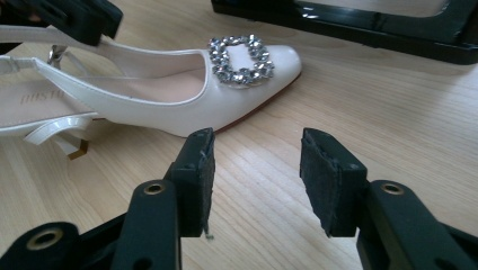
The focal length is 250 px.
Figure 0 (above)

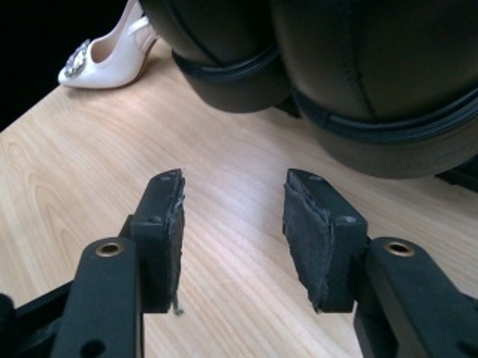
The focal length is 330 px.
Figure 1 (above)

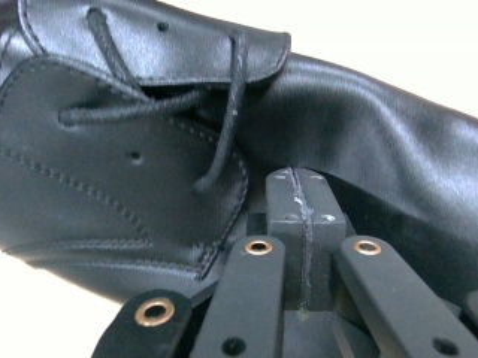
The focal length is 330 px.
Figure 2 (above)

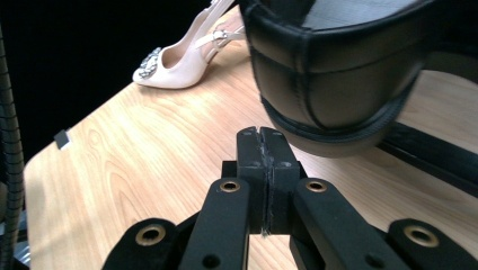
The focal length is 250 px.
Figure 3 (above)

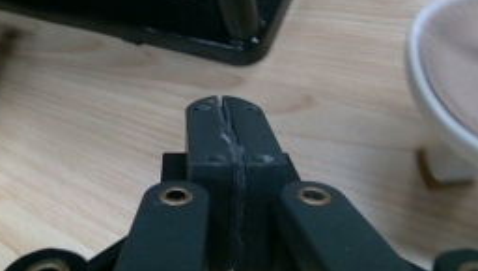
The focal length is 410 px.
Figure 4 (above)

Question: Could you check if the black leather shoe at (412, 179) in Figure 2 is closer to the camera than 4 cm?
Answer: No

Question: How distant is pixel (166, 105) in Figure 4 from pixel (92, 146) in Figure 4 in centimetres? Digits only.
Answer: 4.1

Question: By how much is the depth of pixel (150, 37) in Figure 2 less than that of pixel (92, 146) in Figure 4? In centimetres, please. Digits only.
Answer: 8.9

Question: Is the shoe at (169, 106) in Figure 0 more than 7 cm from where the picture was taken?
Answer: Yes

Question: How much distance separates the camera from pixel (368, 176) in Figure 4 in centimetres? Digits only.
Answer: 15.9

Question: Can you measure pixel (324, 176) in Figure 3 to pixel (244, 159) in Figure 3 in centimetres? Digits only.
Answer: 16.5

